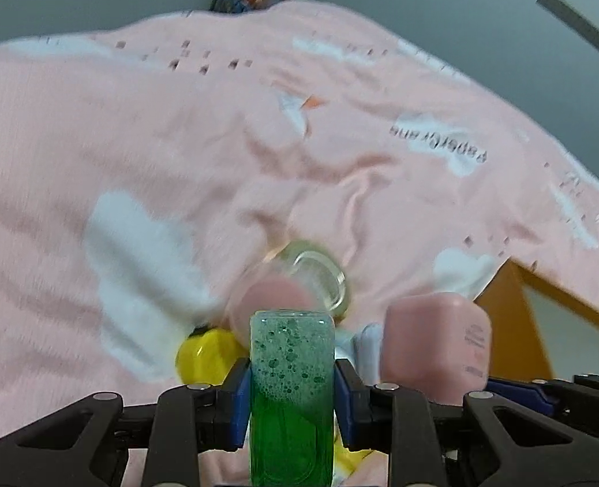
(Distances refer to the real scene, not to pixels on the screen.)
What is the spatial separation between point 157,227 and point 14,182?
9.4 cm

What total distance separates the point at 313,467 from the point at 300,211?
0.28 meters

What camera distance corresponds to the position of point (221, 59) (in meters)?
0.53

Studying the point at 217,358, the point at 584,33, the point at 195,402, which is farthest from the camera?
the point at 584,33

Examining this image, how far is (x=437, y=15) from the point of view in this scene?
1.84 metres

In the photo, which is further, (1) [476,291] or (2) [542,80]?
(2) [542,80]

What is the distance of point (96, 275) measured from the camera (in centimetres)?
19.1

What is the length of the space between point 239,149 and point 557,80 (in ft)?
6.82

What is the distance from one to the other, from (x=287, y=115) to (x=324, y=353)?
402mm

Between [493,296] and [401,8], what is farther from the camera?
[401,8]

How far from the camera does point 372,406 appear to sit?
4.13 inches

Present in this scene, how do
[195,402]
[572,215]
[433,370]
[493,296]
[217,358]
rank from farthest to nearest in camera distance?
[572,215] → [493,296] → [217,358] → [433,370] → [195,402]

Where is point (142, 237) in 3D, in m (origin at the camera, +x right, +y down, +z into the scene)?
(-0.086, -0.004, 0.228)

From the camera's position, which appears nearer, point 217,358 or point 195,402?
point 195,402

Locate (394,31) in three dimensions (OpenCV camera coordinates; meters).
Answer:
(0.475, -1.070, 1.952)

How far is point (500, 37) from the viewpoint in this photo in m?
1.78

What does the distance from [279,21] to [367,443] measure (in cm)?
92.9

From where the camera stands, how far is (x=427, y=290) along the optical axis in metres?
0.38

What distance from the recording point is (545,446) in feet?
0.21

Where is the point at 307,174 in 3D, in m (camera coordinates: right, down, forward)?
(0.008, -0.069, 0.430)

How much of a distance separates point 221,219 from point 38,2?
4.302ft

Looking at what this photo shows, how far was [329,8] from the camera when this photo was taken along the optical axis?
116.8 cm

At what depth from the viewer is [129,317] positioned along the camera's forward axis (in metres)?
0.20
